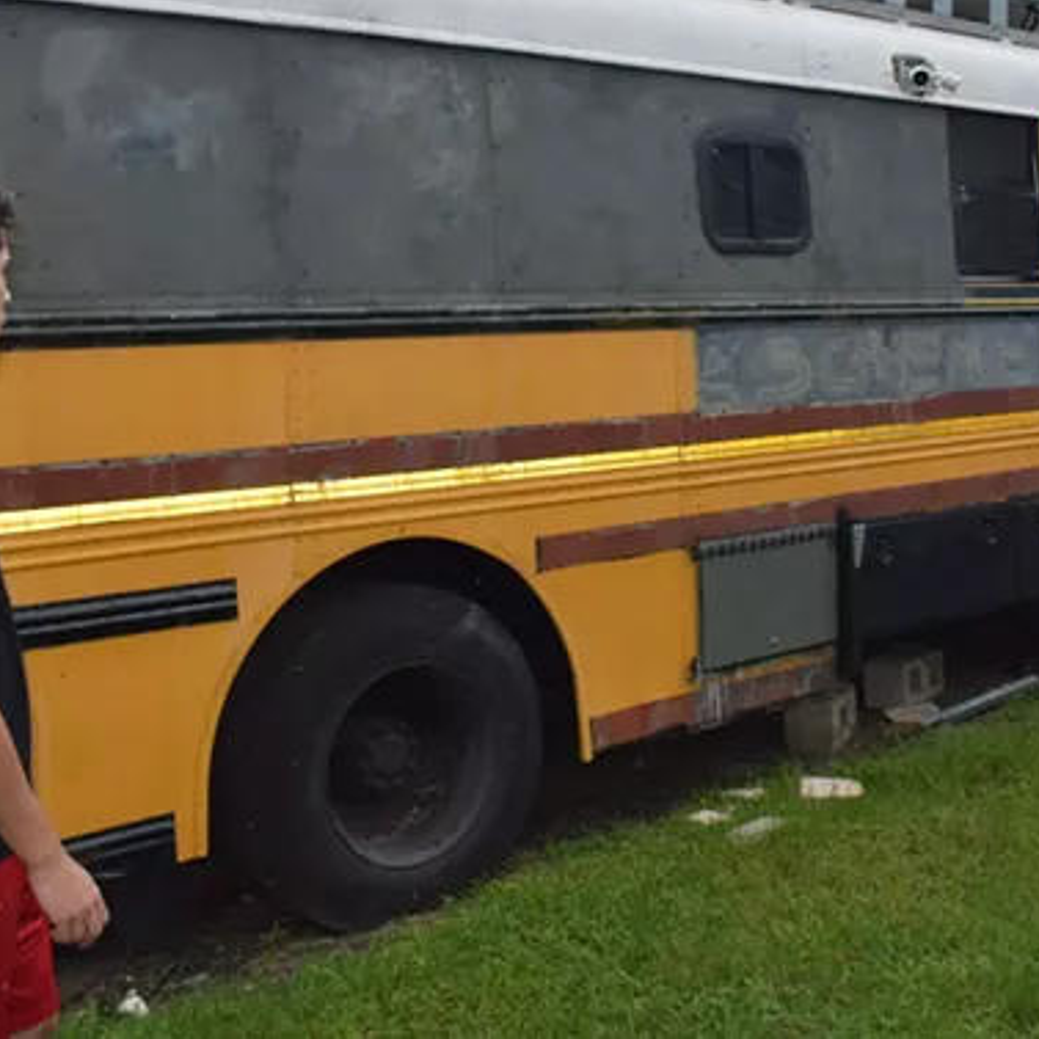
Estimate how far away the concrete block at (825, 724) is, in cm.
556.6
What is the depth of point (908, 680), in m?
6.07
